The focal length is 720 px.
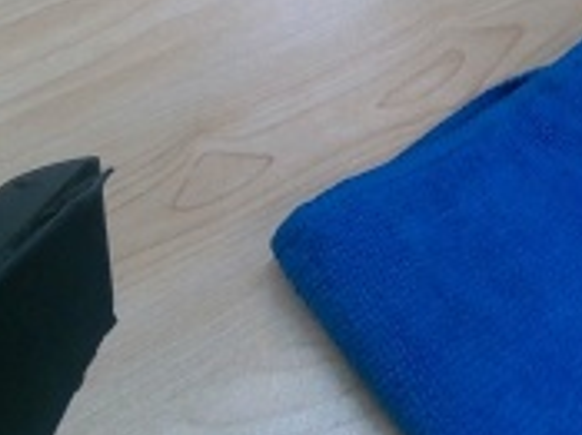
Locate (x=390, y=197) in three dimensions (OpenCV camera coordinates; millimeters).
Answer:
(26, -5, 184)

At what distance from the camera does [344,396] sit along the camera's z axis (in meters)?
0.173

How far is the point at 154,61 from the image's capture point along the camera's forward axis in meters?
0.223

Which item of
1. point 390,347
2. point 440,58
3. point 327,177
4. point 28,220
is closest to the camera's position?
point 28,220

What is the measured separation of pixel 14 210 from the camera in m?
0.083

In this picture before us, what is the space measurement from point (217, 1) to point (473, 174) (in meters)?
0.105

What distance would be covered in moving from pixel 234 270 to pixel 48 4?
0.115 m

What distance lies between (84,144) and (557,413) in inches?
5.61

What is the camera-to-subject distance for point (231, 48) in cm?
22.7

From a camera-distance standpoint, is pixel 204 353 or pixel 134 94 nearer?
pixel 204 353

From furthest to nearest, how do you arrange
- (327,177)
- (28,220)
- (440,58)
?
(440,58), (327,177), (28,220)

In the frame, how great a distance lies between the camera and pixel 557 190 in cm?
19.4

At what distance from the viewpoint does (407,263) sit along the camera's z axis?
178 millimetres

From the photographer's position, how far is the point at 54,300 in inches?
3.28

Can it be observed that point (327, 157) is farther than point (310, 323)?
Yes

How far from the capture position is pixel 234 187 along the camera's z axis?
201 mm

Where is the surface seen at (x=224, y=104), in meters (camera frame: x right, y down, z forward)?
(-0.020, -0.034, 0.215)

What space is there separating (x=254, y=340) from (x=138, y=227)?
0.044 meters

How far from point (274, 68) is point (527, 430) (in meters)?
0.125

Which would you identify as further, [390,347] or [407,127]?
[407,127]

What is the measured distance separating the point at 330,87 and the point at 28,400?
0.516ft

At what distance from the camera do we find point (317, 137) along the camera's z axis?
21.0 cm

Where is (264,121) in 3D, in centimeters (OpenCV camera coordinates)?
(-0.8, -2.9, 21.2)
